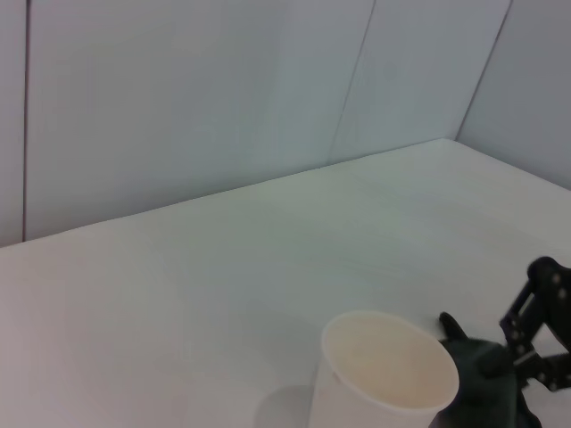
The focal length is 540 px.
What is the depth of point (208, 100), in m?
0.523
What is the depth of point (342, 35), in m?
0.614
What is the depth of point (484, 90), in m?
0.924
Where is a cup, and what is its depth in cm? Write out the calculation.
Pixel: (385, 375)
Edge pixels: (318, 369), (456, 369)
Size in the image = 456 - 318 = 138 px
Physical size: about 7.4 cm
Distance = focal length * physical size / size in the image = 540 * 7.4 / 138 = 29.0 cm
